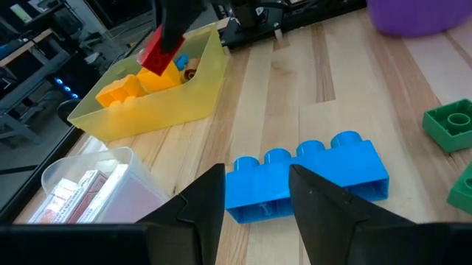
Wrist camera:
What is the projected distance from the fingertips to the long blue brick at (332, 165) along the approach direction?
A) 12 centimeters B) 4 centimeters C) 7 centimeters
Answer:
C)
Does the long blue brick at (332, 165) sit on the left-hand side of the gripper in this picture?
A) Yes B) No
Answer:
B)
